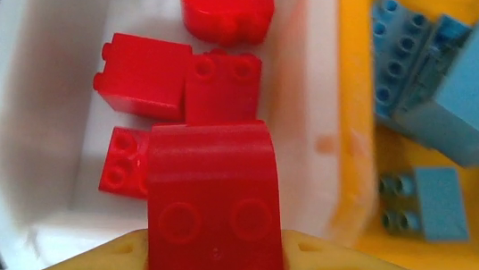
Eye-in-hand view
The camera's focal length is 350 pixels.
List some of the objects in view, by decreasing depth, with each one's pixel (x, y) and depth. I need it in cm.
- blue toy brick: [448, 35]; 17.7 cm
- blue toy brick: [427, 203]; 14.9 cm

